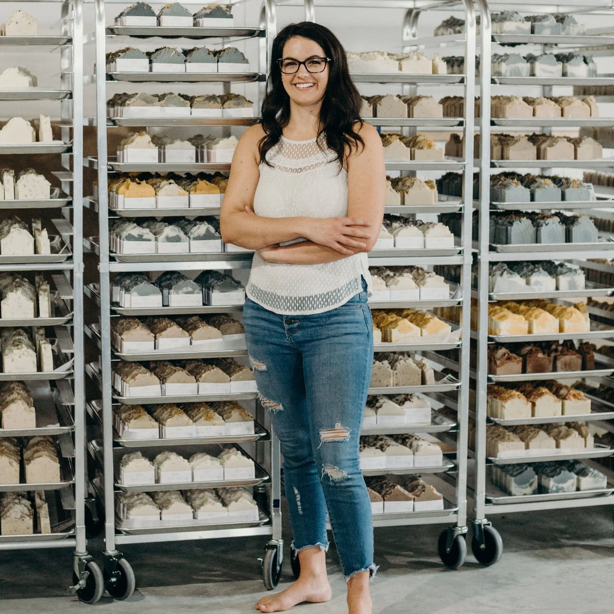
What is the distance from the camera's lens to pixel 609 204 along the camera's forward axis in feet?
13.9

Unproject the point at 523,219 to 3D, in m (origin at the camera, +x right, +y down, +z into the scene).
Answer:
(0.96, -0.38, 4.23)

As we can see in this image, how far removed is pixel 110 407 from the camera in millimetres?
3938

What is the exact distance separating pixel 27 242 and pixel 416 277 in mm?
1649

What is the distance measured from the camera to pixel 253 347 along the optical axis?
352 cm

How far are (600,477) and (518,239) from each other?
47.0 inches

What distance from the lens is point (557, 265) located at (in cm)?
443

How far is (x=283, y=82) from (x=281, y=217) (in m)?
0.49

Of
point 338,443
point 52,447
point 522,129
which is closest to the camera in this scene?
point 338,443

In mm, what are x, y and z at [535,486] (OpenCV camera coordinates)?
(1057, 831, 4426)

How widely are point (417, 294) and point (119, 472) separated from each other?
1.49m

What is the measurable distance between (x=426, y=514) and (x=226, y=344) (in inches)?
46.3

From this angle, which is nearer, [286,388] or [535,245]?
[286,388]

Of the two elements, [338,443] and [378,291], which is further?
[378,291]

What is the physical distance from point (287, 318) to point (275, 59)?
3.06 feet

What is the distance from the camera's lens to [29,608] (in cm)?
381

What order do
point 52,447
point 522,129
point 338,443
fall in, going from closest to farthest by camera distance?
1. point 338,443
2. point 52,447
3. point 522,129

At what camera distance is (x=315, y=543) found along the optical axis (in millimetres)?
3787

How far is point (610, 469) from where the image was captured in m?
4.76

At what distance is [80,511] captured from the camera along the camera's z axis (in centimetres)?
394

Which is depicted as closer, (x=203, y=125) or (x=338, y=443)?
(x=338, y=443)

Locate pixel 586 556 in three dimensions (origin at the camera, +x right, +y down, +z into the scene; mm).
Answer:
(1280, 1139, 4379)

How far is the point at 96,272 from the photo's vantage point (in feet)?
16.0
